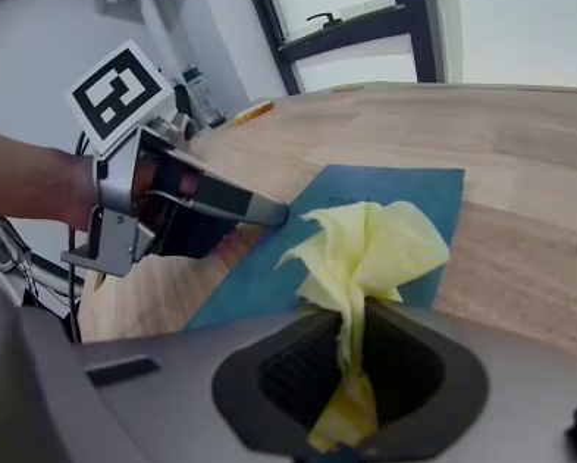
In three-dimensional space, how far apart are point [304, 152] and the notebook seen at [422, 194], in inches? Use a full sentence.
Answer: Measured point to point, point [304, 152] and the notebook seen at [422, 194] are 8.2 inches apart.
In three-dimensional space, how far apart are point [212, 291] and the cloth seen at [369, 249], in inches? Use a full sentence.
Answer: Measured point to point, point [212, 291] and the cloth seen at [369, 249] are 5.9 inches apart.
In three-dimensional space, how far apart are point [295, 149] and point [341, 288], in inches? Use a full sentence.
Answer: Measured point to point, point [295, 149] and point [341, 288] are 11.1 inches apart.
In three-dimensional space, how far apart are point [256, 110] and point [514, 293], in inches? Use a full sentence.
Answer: Measured point to point, point [256, 110] and point [514, 293] are 29.9 inches apart.
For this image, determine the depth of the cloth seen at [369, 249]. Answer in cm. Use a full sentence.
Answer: The range from the camera to the cloth seen at [369, 249] is 10.5 centimeters.
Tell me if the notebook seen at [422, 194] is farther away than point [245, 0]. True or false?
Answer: false
